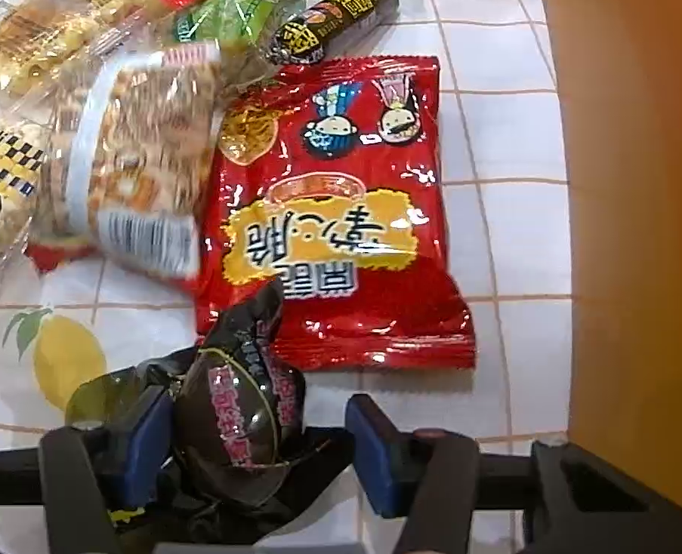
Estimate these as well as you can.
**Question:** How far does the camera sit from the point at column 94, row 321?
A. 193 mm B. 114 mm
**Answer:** A

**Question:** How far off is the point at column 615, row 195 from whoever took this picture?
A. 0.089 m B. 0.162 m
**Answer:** B

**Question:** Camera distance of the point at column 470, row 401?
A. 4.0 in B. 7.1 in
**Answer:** B

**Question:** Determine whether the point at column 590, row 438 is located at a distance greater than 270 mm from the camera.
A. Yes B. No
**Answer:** B

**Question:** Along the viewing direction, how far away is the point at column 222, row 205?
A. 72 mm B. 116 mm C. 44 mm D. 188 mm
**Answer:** D

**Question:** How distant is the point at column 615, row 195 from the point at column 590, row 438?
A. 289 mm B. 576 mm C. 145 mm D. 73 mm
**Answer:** D

